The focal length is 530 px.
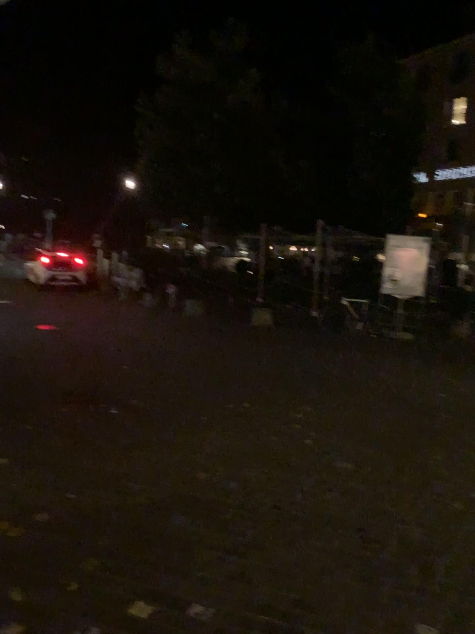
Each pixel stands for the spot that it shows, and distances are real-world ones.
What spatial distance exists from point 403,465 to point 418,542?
1.19 m

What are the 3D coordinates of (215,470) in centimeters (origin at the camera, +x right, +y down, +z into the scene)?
(-16, 122, 400)

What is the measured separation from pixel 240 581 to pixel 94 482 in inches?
57.8

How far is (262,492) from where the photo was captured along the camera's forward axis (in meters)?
3.64

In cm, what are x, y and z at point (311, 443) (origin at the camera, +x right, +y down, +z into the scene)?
(67, 118, 468)

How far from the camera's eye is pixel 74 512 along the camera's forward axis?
3230 mm

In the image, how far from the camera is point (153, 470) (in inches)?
155

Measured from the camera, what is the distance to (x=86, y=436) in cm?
462

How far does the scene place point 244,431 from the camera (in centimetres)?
498

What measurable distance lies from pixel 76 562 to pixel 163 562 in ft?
1.44

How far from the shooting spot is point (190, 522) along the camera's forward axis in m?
3.17

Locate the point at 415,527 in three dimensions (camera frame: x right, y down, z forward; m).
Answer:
(1.10, 1.34, 3.24)

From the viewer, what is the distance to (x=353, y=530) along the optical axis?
3.16m

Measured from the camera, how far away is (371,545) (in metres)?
3.01

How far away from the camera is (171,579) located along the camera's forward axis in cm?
260
